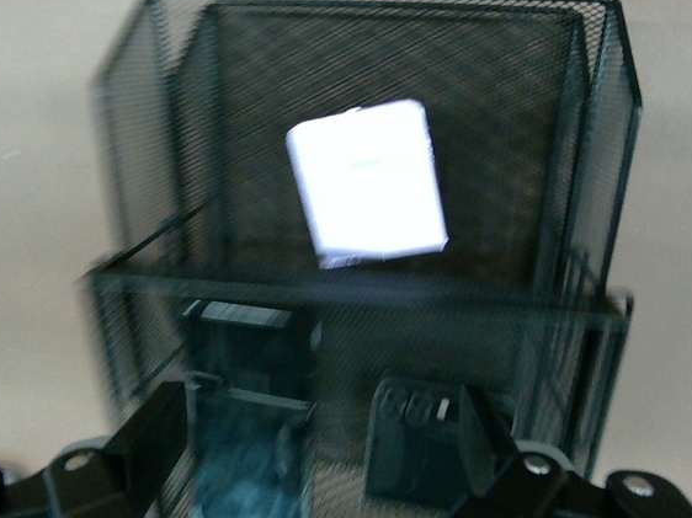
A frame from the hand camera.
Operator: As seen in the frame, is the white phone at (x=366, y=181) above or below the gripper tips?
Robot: above
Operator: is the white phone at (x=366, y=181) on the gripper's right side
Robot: yes
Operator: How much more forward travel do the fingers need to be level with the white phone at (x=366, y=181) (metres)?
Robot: roughly 0.122 m
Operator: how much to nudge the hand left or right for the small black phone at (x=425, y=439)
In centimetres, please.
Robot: right 4.6 cm
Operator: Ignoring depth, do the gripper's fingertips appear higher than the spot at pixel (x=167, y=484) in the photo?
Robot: yes
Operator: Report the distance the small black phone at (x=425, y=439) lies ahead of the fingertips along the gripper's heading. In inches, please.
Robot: roughly 3.0 in
